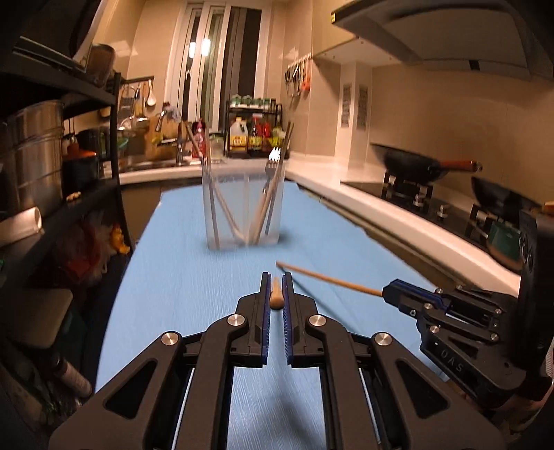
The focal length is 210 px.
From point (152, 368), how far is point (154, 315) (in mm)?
216

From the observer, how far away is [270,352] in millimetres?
195

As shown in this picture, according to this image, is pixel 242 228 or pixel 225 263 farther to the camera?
pixel 242 228

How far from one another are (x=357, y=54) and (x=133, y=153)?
5.092ft

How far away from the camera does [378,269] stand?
34.5cm

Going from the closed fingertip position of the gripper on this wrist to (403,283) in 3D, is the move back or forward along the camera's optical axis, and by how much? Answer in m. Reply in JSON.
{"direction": "forward", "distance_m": 0.022}

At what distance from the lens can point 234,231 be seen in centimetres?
38.7

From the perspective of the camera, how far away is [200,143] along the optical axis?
1289 mm

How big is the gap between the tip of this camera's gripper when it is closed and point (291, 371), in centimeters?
11.8

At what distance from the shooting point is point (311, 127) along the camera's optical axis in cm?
116.5

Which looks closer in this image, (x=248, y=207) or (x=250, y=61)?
(x=248, y=207)

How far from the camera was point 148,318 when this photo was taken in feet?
0.692

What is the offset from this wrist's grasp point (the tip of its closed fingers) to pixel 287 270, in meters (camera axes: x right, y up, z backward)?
(0.016, -0.038, -0.207)

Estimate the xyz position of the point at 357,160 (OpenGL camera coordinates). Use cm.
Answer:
(49.0, 40.0, -120.1)

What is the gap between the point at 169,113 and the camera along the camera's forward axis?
1.017 metres

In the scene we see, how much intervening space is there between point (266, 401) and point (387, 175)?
0.874 m

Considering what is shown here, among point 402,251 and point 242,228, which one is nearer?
point 242,228

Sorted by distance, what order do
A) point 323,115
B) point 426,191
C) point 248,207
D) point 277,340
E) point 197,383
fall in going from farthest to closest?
point 323,115 > point 426,191 > point 248,207 > point 277,340 > point 197,383

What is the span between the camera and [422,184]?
0.632 metres

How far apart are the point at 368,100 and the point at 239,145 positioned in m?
0.884

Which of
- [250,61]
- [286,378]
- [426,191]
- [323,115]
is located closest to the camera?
[286,378]

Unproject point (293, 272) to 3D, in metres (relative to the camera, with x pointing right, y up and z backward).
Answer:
(0.025, -0.075, -0.333)

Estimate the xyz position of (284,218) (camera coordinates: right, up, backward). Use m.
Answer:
(0.017, 0.017, -0.540)

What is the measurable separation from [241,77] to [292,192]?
1.232 m

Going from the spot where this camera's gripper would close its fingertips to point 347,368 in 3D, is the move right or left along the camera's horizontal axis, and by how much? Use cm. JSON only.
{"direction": "right", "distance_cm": 2.1}

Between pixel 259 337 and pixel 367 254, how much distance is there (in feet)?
1.228

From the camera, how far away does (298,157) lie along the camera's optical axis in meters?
1.292
